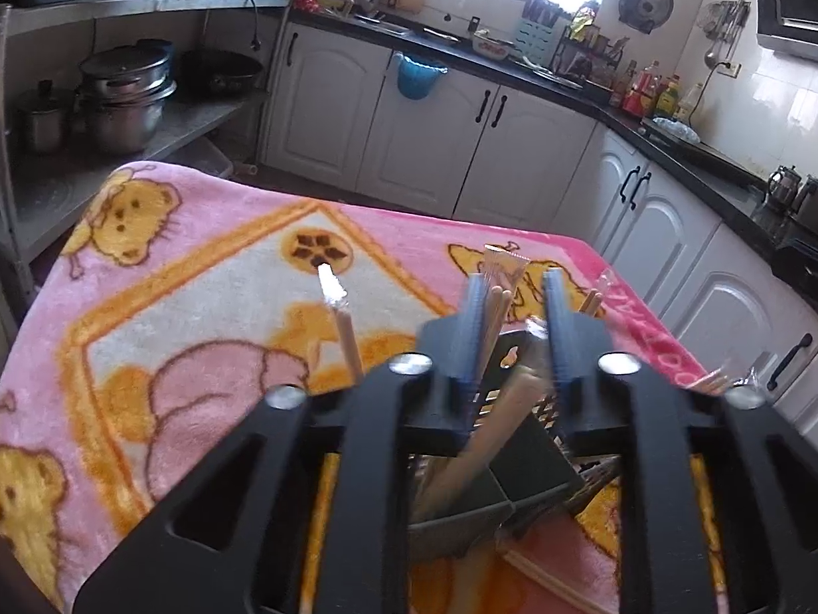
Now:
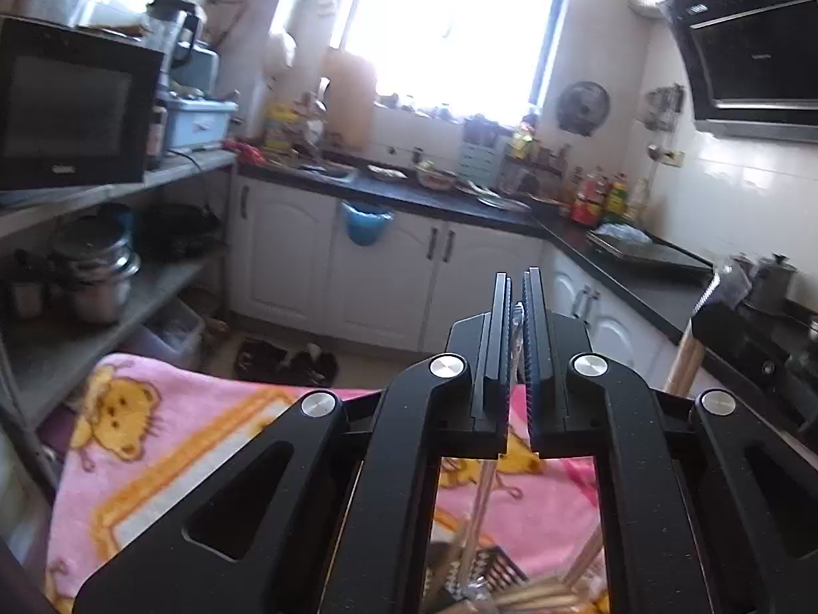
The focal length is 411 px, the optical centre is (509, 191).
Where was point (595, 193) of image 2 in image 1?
[649, 87]
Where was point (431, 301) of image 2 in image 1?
[472, 166]
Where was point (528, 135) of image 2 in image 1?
[588, 19]
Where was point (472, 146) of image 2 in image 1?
[530, 23]
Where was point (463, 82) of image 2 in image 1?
out of view
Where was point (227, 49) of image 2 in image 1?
out of view
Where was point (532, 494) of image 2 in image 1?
hidden
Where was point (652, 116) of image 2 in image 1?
[713, 26]
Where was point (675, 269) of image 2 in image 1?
[726, 166]
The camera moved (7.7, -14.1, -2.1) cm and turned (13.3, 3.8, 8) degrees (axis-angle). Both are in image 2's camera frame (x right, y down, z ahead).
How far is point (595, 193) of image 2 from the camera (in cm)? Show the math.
In image 1: (649, 87)
Lens distortion: too large to triangulate
Estimated depth ≈ 186.7 cm
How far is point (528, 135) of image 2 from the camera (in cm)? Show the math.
In image 1: (588, 19)
Lens distortion: too large to triangulate
Estimated depth ≈ 203.7 cm
